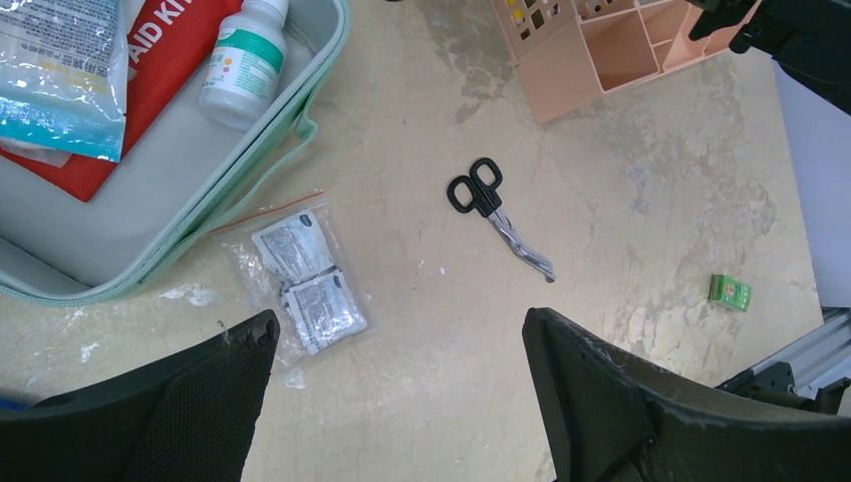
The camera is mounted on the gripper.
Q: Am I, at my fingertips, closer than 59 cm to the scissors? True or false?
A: true
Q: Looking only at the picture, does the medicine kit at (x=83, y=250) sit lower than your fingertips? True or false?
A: false
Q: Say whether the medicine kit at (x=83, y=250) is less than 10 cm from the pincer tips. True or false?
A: false
